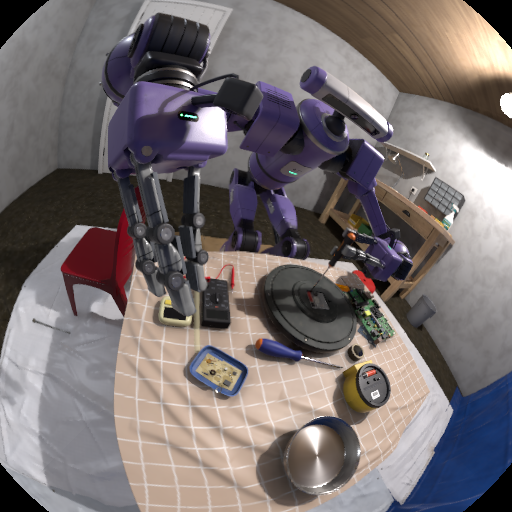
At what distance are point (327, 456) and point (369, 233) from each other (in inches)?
82.71

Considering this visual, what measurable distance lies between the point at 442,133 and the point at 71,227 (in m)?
3.691

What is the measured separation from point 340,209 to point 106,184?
10.440 feet

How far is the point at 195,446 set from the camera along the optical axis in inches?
7.12

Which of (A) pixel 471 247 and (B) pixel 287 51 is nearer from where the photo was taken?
(A) pixel 471 247

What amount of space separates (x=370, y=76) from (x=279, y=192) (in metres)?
2.523

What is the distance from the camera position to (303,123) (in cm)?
47.0

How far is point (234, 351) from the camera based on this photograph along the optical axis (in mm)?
344

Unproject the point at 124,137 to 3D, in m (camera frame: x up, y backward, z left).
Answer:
(0.078, -0.095, 0.087)

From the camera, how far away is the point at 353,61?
138.9cm

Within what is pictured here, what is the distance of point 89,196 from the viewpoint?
1.221 metres

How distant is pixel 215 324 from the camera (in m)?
0.358

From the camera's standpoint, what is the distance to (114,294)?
0.534m

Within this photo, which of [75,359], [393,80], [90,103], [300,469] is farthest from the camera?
[393,80]

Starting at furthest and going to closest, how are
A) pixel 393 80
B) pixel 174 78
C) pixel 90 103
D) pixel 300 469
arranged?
pixel 393 80 → pixel 90 103 → pixel 300 469 → pixel 174 78

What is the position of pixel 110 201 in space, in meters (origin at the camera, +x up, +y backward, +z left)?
(0.446, -1.280, 1.192)

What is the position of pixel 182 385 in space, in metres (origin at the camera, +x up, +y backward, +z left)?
(-0.206, -0.254, 0.117)

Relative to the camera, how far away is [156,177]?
11.2 centimetres

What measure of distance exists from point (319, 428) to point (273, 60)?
2.614 metres

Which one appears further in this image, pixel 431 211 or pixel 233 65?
pixel 431 211

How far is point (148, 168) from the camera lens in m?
0.111

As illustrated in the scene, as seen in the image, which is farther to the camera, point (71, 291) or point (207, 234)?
point (207, 234)

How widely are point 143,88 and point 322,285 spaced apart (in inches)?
23.07
